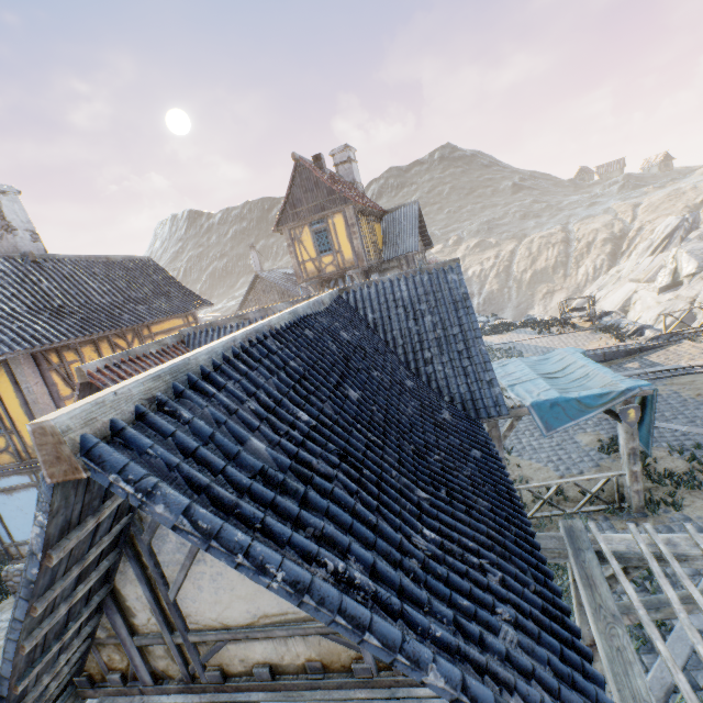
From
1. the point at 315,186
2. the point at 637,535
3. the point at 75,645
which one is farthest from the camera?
the point at 315,186

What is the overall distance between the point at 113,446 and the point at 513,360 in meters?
10.4

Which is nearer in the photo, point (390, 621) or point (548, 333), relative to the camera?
point (390, 621)

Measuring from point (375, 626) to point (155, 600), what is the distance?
2.28 meters

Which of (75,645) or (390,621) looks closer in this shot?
(390,621)

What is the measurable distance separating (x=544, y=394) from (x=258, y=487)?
7416 mm

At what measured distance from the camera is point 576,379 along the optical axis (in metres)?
8.38

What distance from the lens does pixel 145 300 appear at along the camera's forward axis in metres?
14.1

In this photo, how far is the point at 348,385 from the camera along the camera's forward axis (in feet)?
15.3

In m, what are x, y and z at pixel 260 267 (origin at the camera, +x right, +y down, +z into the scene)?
(-9.43, -8.75, 36.59)

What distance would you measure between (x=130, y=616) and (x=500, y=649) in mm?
3176

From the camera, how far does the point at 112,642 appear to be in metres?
3.34

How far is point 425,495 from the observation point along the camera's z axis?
11.4 ft

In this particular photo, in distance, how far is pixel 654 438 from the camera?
10227mm

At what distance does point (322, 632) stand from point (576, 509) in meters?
7.85

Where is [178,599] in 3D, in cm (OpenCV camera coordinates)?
(-151, 217, 308)

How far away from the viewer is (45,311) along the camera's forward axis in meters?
10.2

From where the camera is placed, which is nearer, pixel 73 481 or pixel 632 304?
pixel 73 481

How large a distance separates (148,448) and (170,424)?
0.99 feet

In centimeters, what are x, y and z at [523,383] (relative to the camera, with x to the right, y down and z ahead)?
(421, 79, 861)

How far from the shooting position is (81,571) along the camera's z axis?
2.54m

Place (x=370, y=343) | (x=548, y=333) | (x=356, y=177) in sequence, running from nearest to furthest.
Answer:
(x=370, y=343) → (x=548, y=333) → (x=356, y=177)

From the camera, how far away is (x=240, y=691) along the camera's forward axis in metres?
3.19
